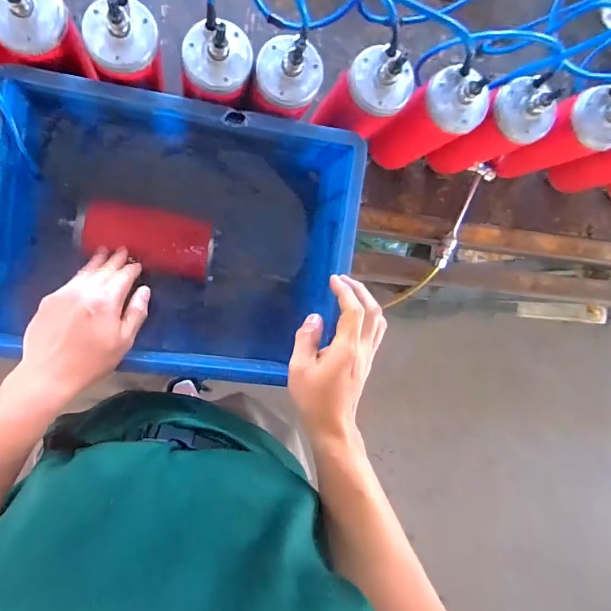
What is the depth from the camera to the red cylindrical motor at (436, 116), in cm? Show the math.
Opposite edges: (379, 165), (482, 76)
Real size across the line of sight ≈ 17.8 cm
Size in pixels = √((482 - 379)² + (165 - 76)²) = 136 px
Focal length ≈ 430 px
Distance = focal length × real size / size in pixels = 430 × 17.8 / 136 = 56.3 cm
